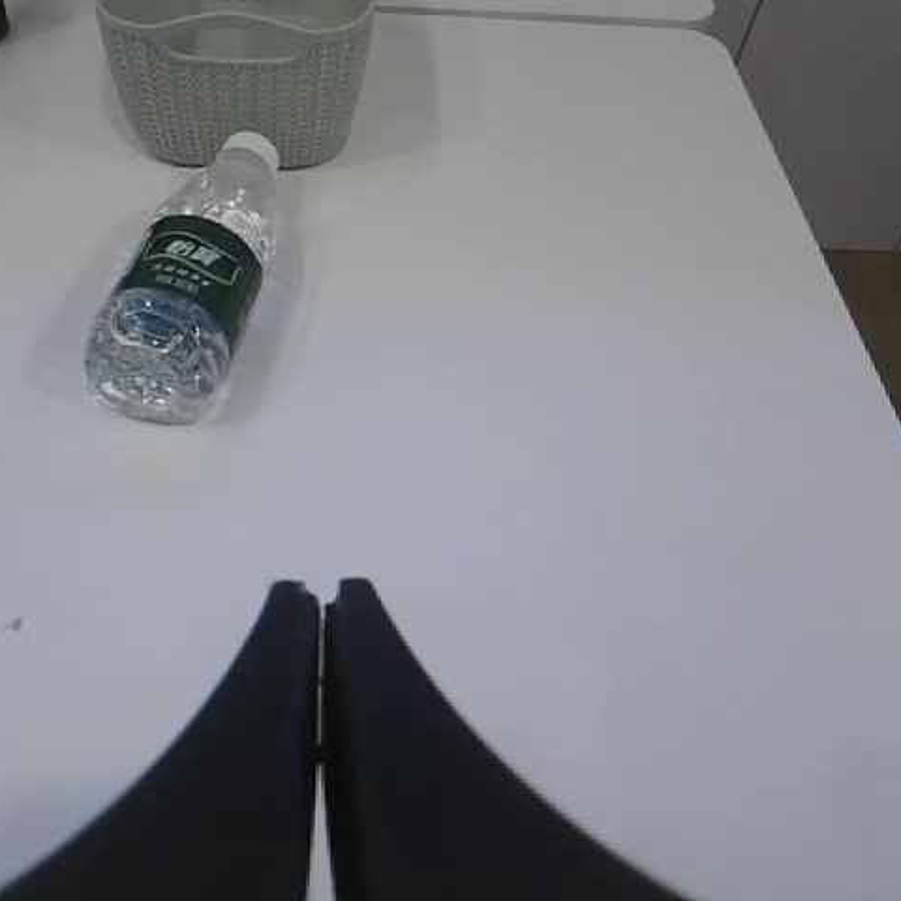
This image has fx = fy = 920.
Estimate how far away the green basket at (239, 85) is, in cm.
51.6
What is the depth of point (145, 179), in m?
0.54
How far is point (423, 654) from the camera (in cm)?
35.7
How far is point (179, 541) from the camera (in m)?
0.39
